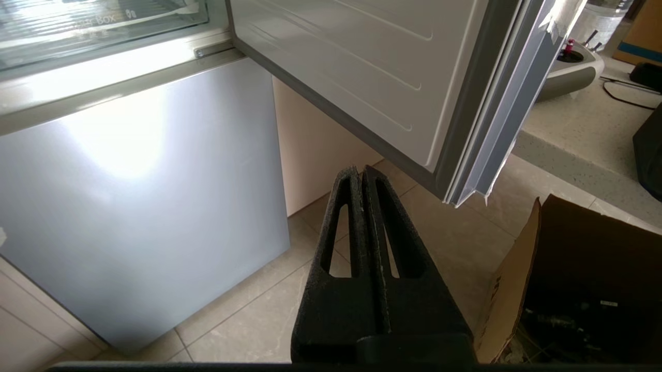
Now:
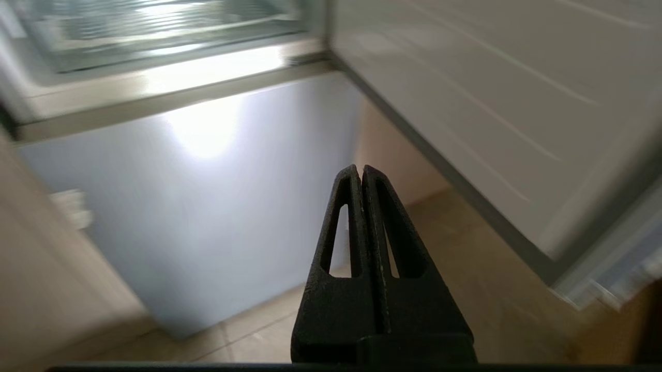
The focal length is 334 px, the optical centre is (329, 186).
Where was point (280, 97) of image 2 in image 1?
[191, 88]
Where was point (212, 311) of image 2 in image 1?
[164, 317]
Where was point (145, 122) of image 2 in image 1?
[50, 127]
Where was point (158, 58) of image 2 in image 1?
[52, 61]
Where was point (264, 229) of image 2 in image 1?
[201, 223]
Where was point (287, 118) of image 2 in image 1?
[203, 108]
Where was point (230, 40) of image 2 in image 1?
[130, 37]
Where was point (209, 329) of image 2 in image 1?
[163, 337]
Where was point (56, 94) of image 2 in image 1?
out of view
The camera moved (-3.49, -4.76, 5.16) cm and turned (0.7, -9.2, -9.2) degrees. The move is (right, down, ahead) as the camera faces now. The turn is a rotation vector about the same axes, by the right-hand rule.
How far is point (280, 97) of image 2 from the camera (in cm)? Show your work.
Same point in image 1: (191, 88)
Lens distortion: small
With the camera's turn undone = (191, 88) rotated by (-0.7, 9.2, 9.2) degrees = (266, 81)
Shift in y = 81 - 97 = -16 px
Pixels from centre = 81 - 186 = -105 px
Depth = (focal length * move down - pixels from centre * move ahead) / shift = (334 * (-4.76) - (-105) * 5.16) / (-16) = (-1589.84 - (-541.8)) / (-16) = -1048.04 / (-16) = 65.5 cm
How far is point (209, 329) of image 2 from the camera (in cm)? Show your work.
Same point in image 1: (163, 337)
Lens distortion: small
With the camera's turn undone = (163, 337) rotated by (-0.7, 9.2, 9.2) degrees = (204, 309)
Shift in y = 309 - 329 = -20 px
Pixels from centre = 309 - 186 = 123 px
Depth = (focal length * move down - pixels from centre * move ahead) / shift = (334 * (-4.76) - 123 * 5.16) / (-20) = (-1589.84 - 634.68) / (-20) = -2224.52 / (-20) = 111.2 cm
